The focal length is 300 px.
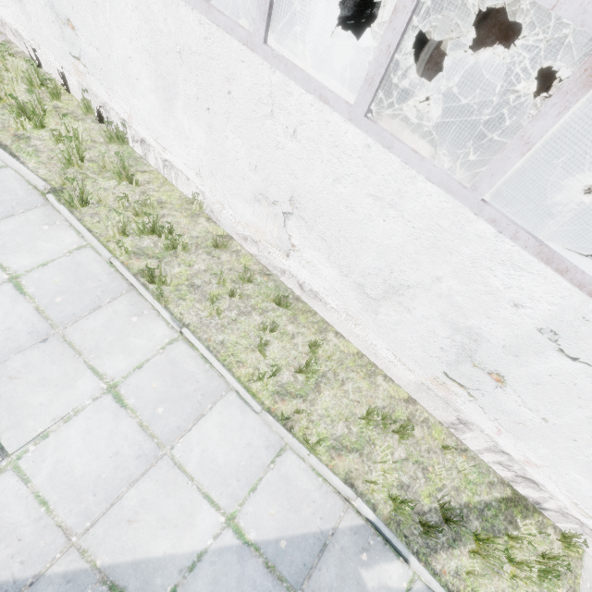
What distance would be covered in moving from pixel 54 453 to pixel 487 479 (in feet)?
17.9

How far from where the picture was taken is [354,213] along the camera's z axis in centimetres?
336

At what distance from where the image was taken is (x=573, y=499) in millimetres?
3701

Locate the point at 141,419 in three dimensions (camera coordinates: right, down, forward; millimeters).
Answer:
(-1780, 1428, 3422)

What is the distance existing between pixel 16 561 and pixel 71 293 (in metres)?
2.77

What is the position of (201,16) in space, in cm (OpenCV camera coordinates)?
(-102, -301, 318)

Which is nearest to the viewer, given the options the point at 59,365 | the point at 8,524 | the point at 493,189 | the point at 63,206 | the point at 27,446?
the point at 8,524

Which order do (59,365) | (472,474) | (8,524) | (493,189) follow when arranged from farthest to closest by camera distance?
1. (493,189)
2. (472,474)
3. (59,365)
4. (8,524)

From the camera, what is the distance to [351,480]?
12.2 feet

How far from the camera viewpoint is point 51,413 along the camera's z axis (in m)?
3.19

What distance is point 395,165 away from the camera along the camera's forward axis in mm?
2783

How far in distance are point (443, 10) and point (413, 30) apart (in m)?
1.58

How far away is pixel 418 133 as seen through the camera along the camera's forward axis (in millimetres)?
8383

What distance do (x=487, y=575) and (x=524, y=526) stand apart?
1.04 metres

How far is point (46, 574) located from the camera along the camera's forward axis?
8.59ft

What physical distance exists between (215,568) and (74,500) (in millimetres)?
1539

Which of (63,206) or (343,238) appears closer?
(343,238)

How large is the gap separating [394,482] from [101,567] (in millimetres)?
3271

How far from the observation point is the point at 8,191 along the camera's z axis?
4.45 metres

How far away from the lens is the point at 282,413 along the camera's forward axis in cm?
376

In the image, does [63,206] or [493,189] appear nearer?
[63,206]

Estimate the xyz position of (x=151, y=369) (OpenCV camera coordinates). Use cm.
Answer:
(-182, 93, 373)

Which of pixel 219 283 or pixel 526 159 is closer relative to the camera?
pixel 219 283
